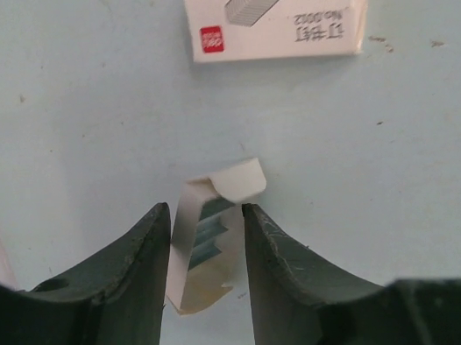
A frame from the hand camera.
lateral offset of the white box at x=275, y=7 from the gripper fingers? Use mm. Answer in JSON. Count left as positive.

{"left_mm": -21}

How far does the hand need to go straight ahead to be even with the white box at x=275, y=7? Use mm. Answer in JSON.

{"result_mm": 24}

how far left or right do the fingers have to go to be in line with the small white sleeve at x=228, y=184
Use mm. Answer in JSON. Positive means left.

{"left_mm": -8}

